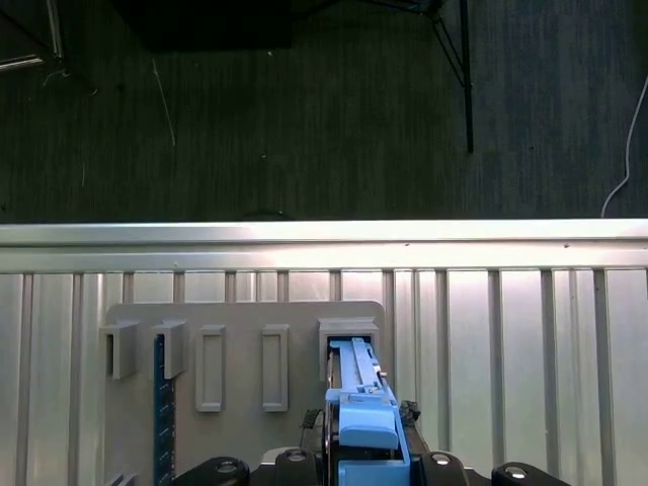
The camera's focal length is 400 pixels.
Operator: The blue rail seen at 360,401 from the blue memory stick seen at 159,404, distance?
[a] 0.638 m
[b] 0.098 m
[c] 0.342 m
[d] 0.184 m
Robot: [d] 0.184 m
Operator: Is it the blue rail seen at 360,401 or the holder seen at 243,334 that's farther from the camera?
[a] the blue rail
[b] the holder
Robot: [b] the holder
Operator: What's the length of the vector from the spot at pixel 359,177 to the holder seen at 243,334?
[a] 0.836 m
[b] 1.719 m
Robot: [a] 0.836 m
